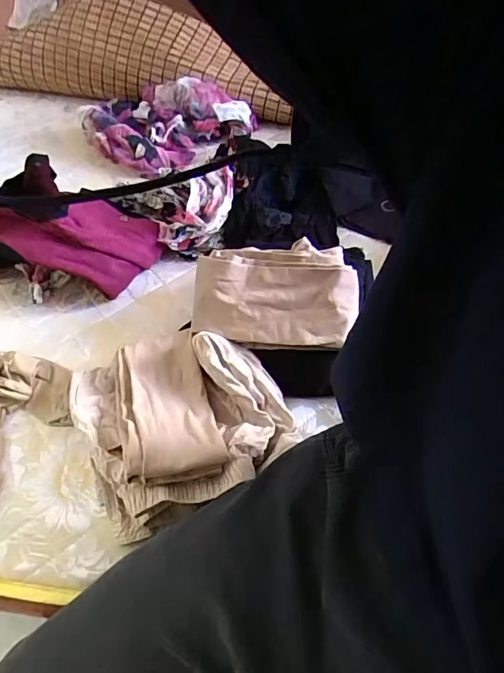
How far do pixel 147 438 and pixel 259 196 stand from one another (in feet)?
1.502

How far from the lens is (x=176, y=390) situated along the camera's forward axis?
0.576 meters

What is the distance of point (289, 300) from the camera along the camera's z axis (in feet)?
1.875

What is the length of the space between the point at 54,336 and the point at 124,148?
428 millimetres

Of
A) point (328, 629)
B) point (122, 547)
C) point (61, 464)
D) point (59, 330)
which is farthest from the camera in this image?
point (59, 330)

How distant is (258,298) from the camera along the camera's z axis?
1.897 ft

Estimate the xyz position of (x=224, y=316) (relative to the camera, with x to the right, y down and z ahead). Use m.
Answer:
(-0.036, -0.026, 0.584)

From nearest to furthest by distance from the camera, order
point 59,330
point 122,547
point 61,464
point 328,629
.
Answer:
1. point 328,629
2. point 122,547
3. point 61,464
4. point 59,330

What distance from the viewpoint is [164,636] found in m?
0.419

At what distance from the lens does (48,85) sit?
107.4 centimetres

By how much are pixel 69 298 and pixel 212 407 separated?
0.332 m

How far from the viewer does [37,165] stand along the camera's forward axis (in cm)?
68.5

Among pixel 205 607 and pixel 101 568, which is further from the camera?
pixel 101 568

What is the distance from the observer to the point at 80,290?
74.0 centimetres

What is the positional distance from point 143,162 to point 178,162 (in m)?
0.076

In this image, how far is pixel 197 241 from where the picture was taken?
2.474 feet

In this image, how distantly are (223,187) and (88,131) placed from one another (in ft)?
1.253

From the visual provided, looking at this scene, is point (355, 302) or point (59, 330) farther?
point (59, 330)

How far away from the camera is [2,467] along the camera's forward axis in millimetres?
575

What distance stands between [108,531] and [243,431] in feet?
0.652

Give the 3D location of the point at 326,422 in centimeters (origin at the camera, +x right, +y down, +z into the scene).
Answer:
(10.2, 11.8, 61.5)

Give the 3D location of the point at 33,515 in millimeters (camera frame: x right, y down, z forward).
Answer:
(-269, 221, 554)
